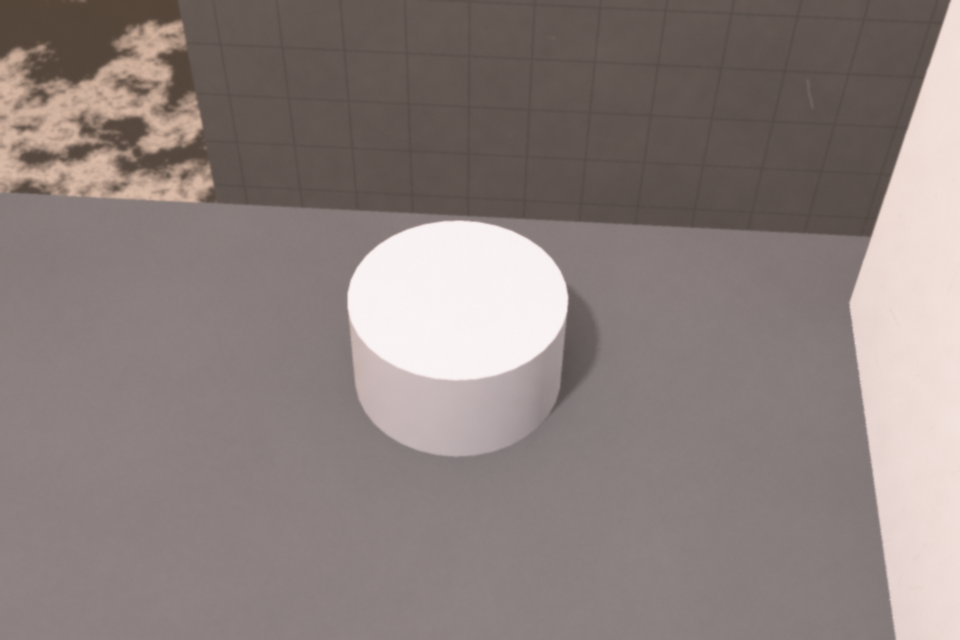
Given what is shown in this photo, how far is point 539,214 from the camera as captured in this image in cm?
72.9

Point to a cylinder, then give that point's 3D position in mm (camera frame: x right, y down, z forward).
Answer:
[457, 337], at (-4, 3, 209)

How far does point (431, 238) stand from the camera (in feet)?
0.740

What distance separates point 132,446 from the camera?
0.219 metres

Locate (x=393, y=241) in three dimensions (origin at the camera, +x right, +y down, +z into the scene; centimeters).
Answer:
(-1.6, -1.4, 22.5)

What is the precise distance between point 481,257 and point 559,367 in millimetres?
24

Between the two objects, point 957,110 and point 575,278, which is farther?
point 575,278

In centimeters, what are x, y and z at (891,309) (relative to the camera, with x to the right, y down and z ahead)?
(7.1, -0.2, 21.4)

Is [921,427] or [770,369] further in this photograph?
[770,369]

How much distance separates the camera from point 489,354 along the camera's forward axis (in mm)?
207

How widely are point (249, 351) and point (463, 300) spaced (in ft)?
0.151

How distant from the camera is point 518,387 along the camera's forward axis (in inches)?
8.23

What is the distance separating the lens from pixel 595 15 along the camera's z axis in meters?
0.627

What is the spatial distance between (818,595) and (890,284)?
0.056m

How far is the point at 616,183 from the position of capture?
0.708 metres

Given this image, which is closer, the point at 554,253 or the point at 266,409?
the point at 266,409

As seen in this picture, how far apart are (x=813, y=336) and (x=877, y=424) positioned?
0.089 feet

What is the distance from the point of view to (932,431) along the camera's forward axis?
185mm
